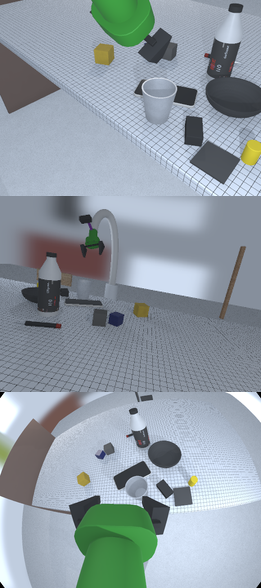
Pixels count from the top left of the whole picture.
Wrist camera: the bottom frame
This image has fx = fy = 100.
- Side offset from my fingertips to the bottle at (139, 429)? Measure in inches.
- 2.2 in right
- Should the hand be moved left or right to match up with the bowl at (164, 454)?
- right
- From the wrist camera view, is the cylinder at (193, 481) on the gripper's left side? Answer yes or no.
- no
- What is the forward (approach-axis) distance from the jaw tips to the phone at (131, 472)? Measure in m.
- approximately 0.254 m
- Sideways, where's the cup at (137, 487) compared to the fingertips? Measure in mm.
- 47 mm right
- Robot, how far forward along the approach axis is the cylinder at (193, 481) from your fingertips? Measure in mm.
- approximately 124 mm
